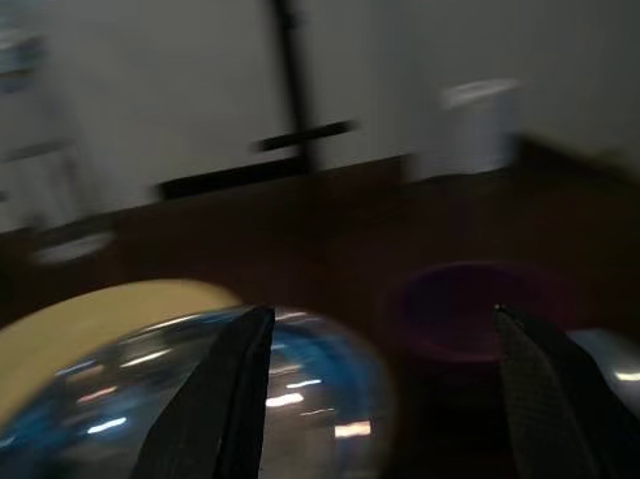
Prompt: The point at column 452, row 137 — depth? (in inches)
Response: 24.2 inches.

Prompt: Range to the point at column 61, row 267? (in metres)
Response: 0.559 metres.

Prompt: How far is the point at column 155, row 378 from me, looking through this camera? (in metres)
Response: 0.269 metres.

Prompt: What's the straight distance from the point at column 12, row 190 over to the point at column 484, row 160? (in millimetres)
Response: 514 millimetres.

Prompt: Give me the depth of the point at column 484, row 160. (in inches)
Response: 24.9 inches.

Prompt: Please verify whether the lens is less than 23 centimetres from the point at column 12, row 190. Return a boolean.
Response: False

